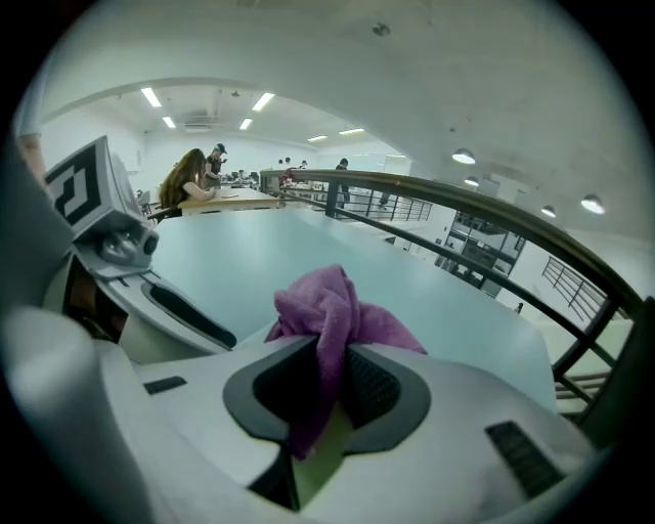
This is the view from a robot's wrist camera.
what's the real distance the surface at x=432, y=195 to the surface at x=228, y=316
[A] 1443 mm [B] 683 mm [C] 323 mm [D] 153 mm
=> B
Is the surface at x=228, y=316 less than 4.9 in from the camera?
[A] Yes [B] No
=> B
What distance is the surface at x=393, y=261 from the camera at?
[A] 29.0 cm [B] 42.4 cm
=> B
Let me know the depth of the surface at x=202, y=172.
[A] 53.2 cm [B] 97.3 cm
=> B
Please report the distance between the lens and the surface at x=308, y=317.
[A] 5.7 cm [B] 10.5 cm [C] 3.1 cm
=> B
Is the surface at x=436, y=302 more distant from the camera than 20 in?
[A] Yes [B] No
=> B
